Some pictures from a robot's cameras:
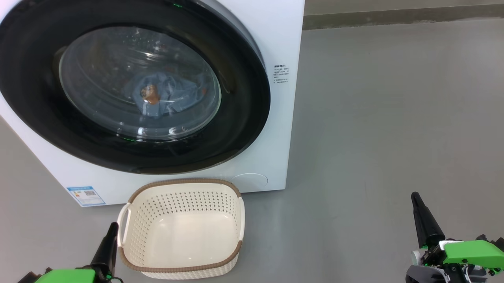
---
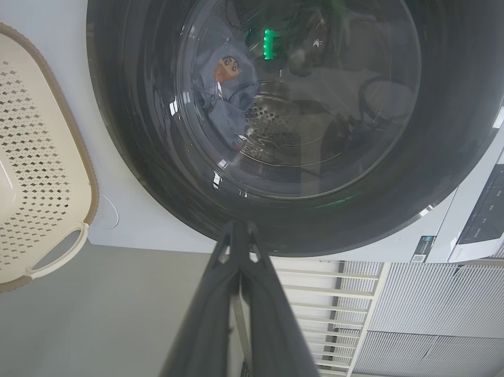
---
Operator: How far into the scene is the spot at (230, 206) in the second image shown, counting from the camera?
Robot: 371 millimeters
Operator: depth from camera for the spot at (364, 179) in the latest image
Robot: 338 millimeters
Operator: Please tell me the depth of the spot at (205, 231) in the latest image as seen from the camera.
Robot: 378 millimeters
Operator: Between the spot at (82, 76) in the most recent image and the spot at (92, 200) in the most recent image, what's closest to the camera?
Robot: the spot at (82, 76) in the most recent image
